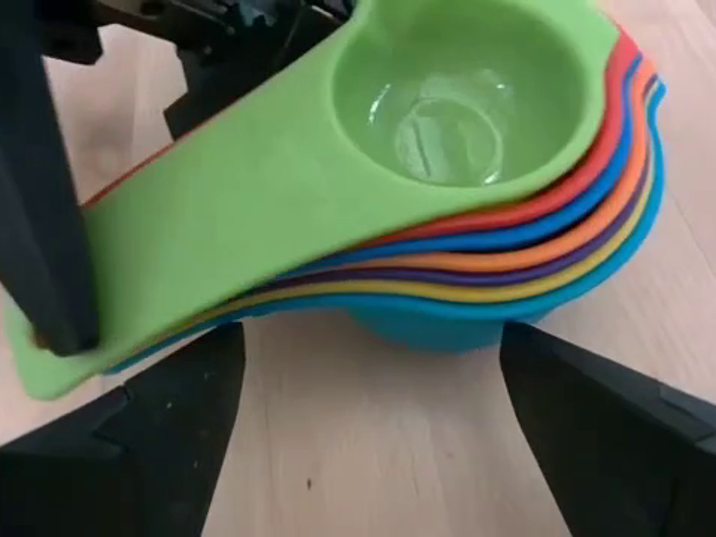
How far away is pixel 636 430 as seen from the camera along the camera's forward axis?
69 mm

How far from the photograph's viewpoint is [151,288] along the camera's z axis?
8.2cm

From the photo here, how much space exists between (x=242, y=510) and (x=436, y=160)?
0.10 m

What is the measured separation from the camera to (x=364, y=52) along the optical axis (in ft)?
0.29

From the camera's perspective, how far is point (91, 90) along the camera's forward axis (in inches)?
8.20

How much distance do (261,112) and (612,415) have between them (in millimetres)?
75

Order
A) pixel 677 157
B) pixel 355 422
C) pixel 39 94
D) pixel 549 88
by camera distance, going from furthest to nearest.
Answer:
pixel 677 157, pixel 355 422, pixel 549 88, pixel 39 94

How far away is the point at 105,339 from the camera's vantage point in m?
0.08

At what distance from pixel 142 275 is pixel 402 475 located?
88 millimetres

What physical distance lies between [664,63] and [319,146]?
0.17m

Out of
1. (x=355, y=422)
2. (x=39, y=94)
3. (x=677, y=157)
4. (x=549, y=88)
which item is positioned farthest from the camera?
(x=677, y=157)

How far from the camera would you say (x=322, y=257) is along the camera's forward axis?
0.284 feet

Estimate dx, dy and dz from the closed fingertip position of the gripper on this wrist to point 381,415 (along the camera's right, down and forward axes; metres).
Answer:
(0.001, 0.023, 0.028)

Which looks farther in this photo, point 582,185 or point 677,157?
point 677,157

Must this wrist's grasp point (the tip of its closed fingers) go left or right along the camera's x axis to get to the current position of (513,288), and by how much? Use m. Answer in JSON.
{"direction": "right", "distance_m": 0.023}

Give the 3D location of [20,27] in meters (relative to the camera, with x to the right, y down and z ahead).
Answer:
(-0.049, -0.035, 0.068)

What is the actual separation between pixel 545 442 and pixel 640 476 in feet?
0.08

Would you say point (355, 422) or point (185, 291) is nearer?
point (185, 291)

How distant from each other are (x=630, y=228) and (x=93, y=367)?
103 mm

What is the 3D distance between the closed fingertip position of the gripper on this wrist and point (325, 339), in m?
0.04

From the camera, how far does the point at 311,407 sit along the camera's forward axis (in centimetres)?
14.0

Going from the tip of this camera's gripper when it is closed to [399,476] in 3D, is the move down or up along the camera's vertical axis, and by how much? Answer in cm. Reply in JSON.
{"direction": "down", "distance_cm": 3.7}

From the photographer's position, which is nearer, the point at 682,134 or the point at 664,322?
the point at 664,322

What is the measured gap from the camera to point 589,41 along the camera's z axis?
0.296 ft

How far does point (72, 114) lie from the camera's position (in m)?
0.20

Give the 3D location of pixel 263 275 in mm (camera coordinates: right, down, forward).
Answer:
(-16, 1, 79)

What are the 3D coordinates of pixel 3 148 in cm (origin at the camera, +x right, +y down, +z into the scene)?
(-5.2, -1.8, 6.8)
